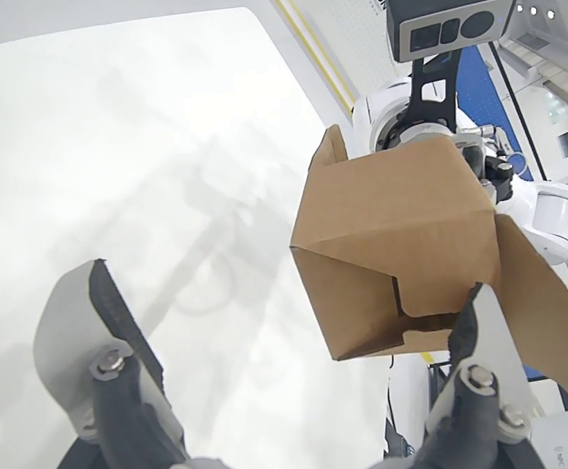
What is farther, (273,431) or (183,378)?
(273,431)

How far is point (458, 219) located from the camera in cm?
11.2

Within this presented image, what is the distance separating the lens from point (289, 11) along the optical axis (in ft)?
9.173

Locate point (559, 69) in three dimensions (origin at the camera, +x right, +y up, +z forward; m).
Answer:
(4.530, 2.750, 5.238)

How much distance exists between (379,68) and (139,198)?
2984 millimetres

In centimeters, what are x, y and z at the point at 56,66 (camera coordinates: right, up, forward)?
(-18.4, 13.6, 28.2)

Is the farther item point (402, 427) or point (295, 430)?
point (402, 427)

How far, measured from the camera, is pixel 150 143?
1.076 feet

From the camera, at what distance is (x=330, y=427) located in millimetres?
361

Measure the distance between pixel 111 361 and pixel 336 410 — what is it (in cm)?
37.5

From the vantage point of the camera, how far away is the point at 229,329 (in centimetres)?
31.0

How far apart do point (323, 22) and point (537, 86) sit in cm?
452.1

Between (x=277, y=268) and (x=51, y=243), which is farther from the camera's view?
(x=277, y=268)

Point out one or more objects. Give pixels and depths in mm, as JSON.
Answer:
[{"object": "carton", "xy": [393, 238], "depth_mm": 120}]

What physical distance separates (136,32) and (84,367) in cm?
40.2

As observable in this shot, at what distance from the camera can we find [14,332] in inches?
7.33

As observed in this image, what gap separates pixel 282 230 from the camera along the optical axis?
446 mm

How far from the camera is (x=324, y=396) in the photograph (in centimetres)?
37.6
